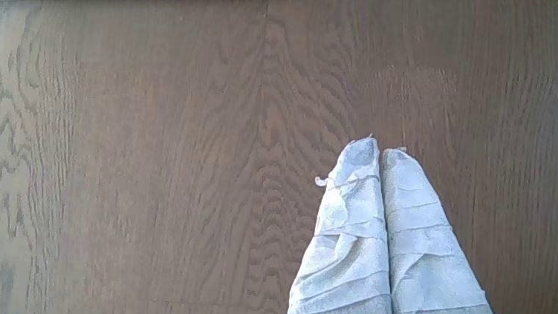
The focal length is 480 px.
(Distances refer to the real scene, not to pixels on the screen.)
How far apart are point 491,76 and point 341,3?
0.751 feet

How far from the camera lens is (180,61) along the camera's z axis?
701 mm

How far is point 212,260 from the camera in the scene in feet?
2.124

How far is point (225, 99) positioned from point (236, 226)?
17.5 centimetres

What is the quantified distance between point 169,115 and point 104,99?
3.82 inches

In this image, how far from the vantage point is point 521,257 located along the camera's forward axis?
0.584 metres

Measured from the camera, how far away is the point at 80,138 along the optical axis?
2.317 feet

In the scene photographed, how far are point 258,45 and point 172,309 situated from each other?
374 millimetres

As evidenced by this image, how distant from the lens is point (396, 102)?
64.2 centimetres

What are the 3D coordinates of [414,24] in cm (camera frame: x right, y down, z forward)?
(18.6, -18.1, 65.6)

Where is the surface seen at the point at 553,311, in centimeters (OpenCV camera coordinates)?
(34.5, 19.4, 56.6)

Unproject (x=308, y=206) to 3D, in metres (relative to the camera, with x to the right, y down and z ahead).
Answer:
(0.041, 0.066, 0.636)

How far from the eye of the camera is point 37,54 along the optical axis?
738 millimetres

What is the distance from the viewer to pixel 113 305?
658mm

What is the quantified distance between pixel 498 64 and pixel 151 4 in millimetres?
493

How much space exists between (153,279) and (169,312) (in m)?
0.048

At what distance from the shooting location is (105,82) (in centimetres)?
71.4

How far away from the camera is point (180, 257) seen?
655 mm
